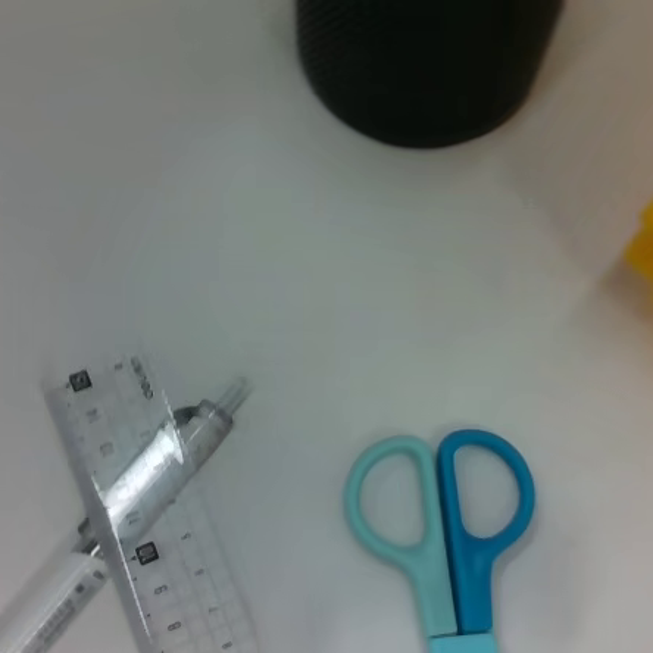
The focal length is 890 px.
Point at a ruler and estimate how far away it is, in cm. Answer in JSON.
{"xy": [188, 616], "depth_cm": 23.7}
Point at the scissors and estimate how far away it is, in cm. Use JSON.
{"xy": [449, 565], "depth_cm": 24.5}
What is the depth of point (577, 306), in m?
0.27
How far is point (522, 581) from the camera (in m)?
0.25
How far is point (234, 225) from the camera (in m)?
0.27
